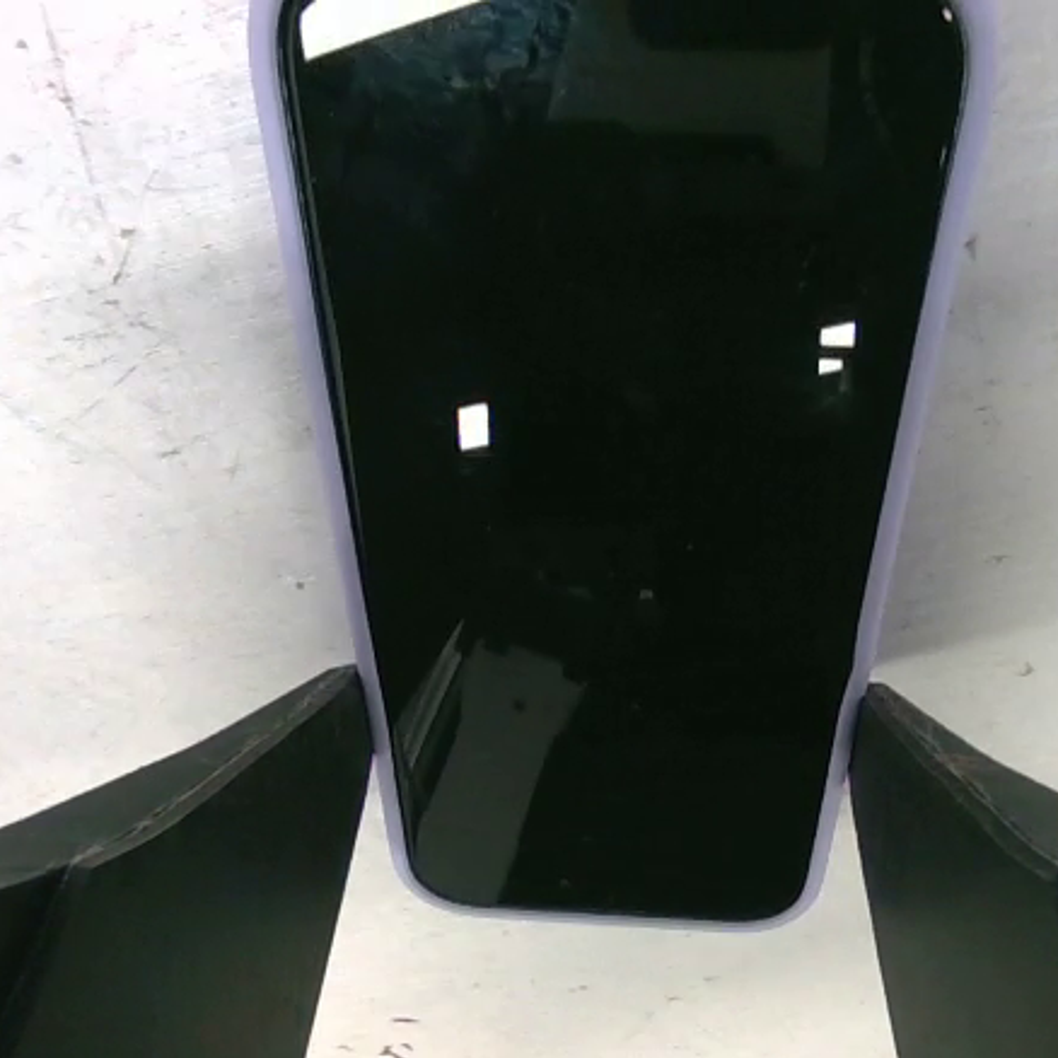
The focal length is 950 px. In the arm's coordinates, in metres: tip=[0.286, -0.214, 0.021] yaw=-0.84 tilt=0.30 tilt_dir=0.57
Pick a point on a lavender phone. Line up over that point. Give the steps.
Lavender phone: at (621, 252)
Spot straight below the gripper: (608, 699)
Error right in the image ≈ 0.003 m
Error up in the image ≈ 0.068 m
Image right, in the arm's axes = (cos(yaw), sin(yaw)) = (cos(-0.84), sin(-0.84)) = (0.667, -0.745)
Image up, in the arm's axes = (-sin(yaw), cos(yaw)) = (0.745, 0.667)
Move = error right × image right + error up × image up = 0.003 × (0.667, -0.745) + 0.068 × (0.745, 0.667) = (0.053, 0.043) m
Goal = tip + move = (0.286, -0.214) + (0.053, 0.043) = (0.339, -0.171) m
Distance to move = √(0.053² + 0.043²) = 0.068 m
Lined up already (within 0.02 m)? 0.068 ≥ 0.02, so no
